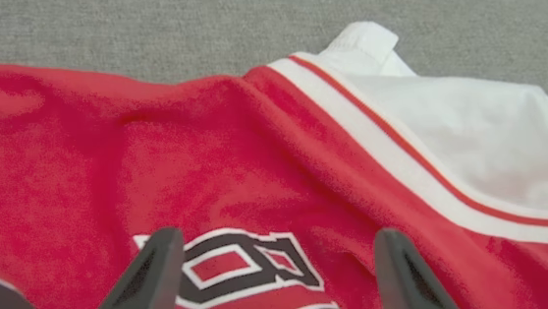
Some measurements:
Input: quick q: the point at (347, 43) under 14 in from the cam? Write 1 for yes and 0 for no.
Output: 1
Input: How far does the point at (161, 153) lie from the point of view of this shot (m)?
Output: 0.169 m
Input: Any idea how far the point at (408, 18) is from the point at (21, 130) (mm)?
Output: 198 mm
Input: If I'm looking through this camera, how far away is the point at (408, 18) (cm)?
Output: 26.4 cm
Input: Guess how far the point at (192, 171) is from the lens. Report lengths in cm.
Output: 17.0 cm
